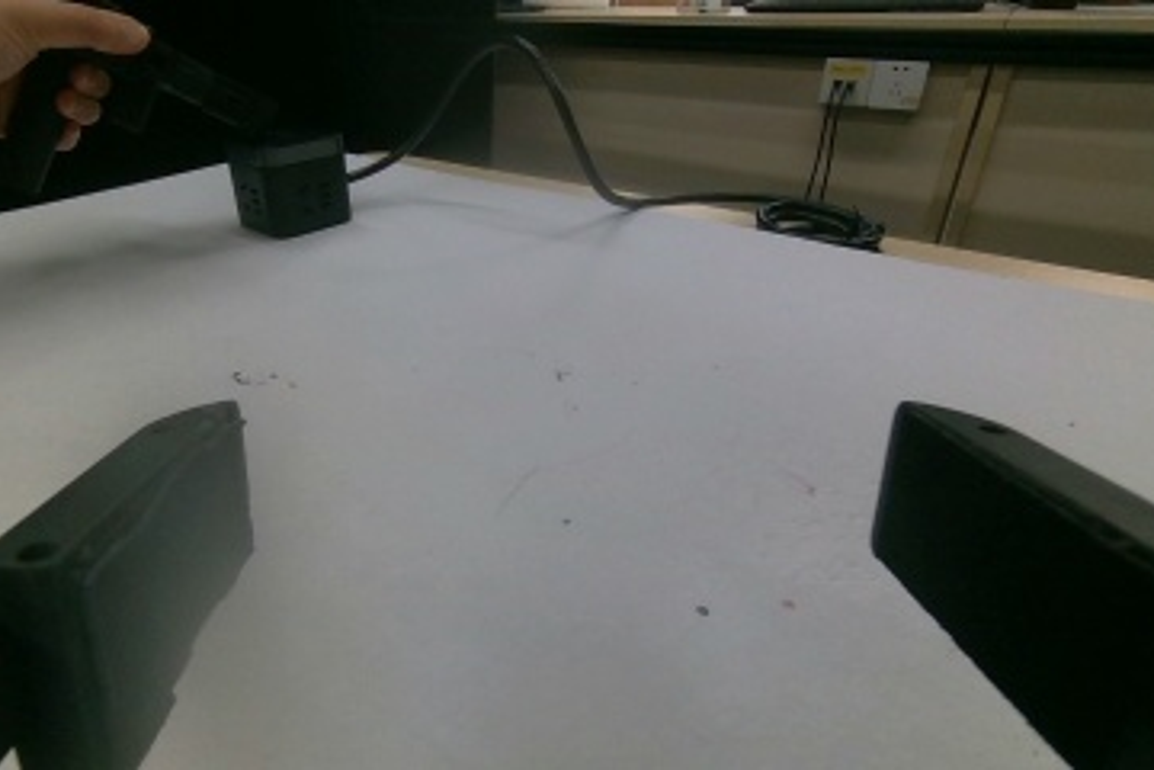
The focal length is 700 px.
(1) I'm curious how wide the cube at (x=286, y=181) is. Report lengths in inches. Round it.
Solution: Best guess: 3 inches.
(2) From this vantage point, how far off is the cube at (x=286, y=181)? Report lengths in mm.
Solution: I'd estimate 428 millimeters.
